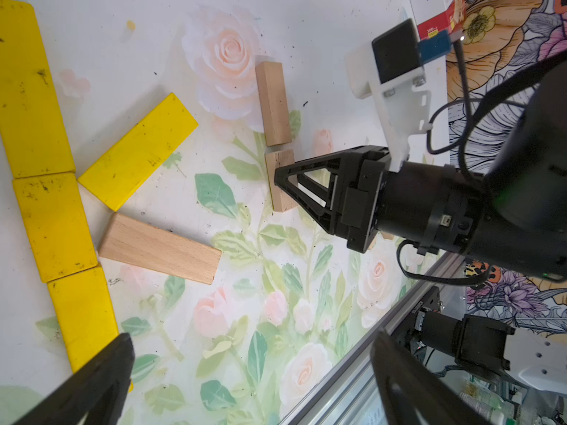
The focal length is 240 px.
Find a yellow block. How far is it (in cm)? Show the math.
Position in the image: (119, 172)
Edges: (96, 195), (184, 107)
Size in pixels = √((184 − 96)² + (195 − 107)²) = 124 px
Physical size ≈ 8.8 cm
Depth = focal length × physical size ÷ size in pixels = 240 × 8.8 ÷ 124 = 17.0 cm
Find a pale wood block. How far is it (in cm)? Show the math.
Position in the image: (138, 245)
Edges: (105, 233), (216, 270)
Size in pixels = √((216 − 105)² + (270 − 233)²) = 117 px
Physical size ≈ 8.9 cm
Depth = focal length × physical size ÷ size in pixels = 240 × 8.9 ÷ 117 = 18.3 cm
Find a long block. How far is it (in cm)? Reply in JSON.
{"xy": [54, 219], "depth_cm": 14.8}
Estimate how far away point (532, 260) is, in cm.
15.2
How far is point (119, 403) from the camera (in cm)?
8.5
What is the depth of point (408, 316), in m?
0.46
